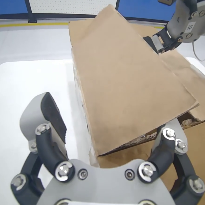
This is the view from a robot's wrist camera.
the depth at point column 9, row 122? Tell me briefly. The camera is 30.0 centimetres from point column 9, row 122.
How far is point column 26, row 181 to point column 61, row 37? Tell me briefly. Estimated: 197.5 centimetres.
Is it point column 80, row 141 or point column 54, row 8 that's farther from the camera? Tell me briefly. Point column 54, row 8 is the more distant one.
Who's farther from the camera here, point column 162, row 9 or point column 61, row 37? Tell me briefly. Point column 162, row 9 is more distant.
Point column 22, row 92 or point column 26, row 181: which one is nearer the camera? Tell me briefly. That would be point column 26, row 181.
